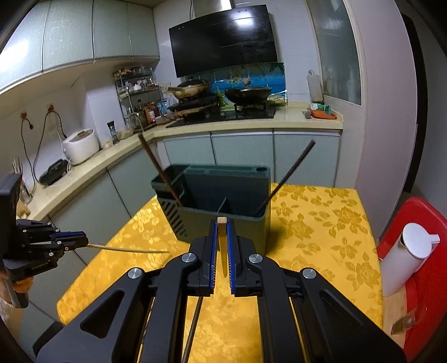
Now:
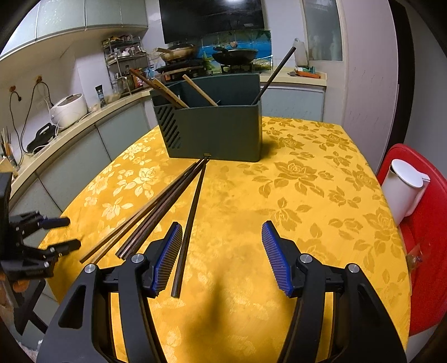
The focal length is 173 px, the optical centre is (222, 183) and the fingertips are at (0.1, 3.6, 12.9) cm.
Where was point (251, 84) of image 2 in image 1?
[258, 185]
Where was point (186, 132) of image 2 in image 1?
[191, 227]
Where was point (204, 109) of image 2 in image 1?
[208, 215]
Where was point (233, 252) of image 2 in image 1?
[227, 352]
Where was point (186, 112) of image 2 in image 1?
[190, 212]
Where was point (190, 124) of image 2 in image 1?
[195, 223]
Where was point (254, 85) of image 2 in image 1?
[263, 186]
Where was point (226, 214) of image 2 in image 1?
[226, 319]
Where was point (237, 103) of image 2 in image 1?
[242, 207]
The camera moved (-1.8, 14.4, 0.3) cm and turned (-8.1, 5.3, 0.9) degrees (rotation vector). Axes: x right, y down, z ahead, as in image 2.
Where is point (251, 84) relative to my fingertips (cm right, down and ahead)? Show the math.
Match in image 1: (258, 185)
Lens distortion: too large to triangulate
Depth by eye ~ 27.1 cm
Right of the camera ~ 5.2 cm
Down from the camera ~ -17.8 cm
From the fingertips = (right, down, depth) - fingertips = (5.2, -17.8, 27.1) - (0.1, 3.6, 12.9) = (5.1, -21.4, 14.2) cm
Would closing now pinch that exact spot? no
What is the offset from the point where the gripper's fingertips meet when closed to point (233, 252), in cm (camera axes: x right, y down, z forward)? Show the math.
Match in image 1: (227, 352)
Lens distortion: too large to triangulate
Depth by eye ~ 19.3 cm
Right of the camera ~ 1.3 cm
Down from the camera ~ 8.2 cm
From the fingertips = (right, down, depth) - fingertips = (1.3, 8.2, 19.3) - (0.1, 3.6, 12.9) = (1.2, 4.6, 6.4) cm
Would closing now pinch that exact spot? no
